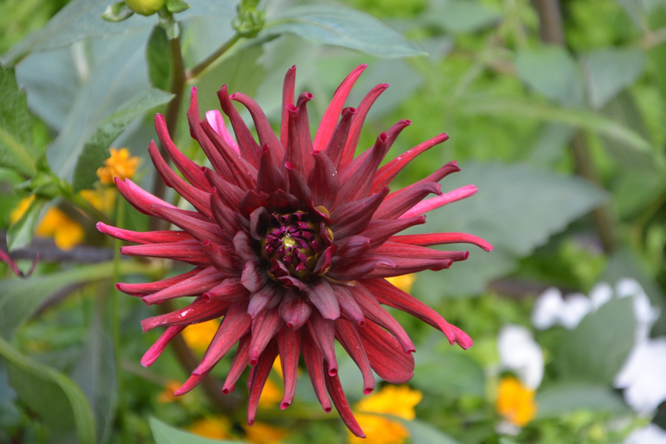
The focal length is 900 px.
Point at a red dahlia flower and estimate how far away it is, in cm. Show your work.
Location: (294, 244)
Edge pixels: (118, 180), (470, 340)
Size in the image = √((470 - 118)² + (340 - 180)²) = 387 px
Actual size ≈ 12.8 cm
Depth = focal length × actual size / size in the image = 900 × 12.8 / 387 = 29.8 cm
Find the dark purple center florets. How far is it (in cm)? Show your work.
Location: (294, 246)
Edge pixels: (281, 284), (305, 213)
Size in the image = √((305 - 281)² + (284 - 213)²) = 75 px
Actual size ≈ 2.5 cm
Depth = focal length × actual size / size in the image = 900 × 2.5 / 75 = 30.0 cm
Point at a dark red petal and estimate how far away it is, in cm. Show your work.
Location: (442, 239)
Edge pixels: (391, 238), (492, 246)
Size in the image = √((492 - 391)² + (246 - 238)²) = 101 px
Actual size ≈ 3.5 cm
Depth = focal length × actual size / size in the image = 900 × 3.5 / 101 = 31.2 cm
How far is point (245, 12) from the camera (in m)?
0.341
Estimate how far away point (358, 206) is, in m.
0.294
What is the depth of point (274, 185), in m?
0.297
